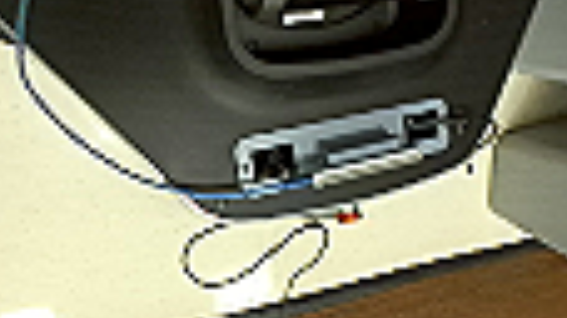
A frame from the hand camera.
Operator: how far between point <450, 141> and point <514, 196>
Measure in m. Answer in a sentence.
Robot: The distance from point <450, 141> to point <514, 196> is 0.542 m.
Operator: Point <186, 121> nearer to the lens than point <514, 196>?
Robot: Yep
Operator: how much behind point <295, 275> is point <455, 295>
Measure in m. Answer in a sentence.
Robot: Measured from the camera, point <455, 295> sits behind point <295, 275> by 0.166 m.
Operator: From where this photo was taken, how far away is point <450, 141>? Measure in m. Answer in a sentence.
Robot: The distance from the camera to point <450, 141> comes out to 0.473 m.
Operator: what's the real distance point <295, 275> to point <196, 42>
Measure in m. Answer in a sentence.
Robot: The estimated distance from point <196, 42> to point <295, 275> is 0.613 m.
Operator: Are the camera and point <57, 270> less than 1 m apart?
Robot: Yep
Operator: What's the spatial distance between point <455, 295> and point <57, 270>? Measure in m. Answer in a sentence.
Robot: The estimated distance from point <57, 270> to point <455, 295> is 0.848 m.
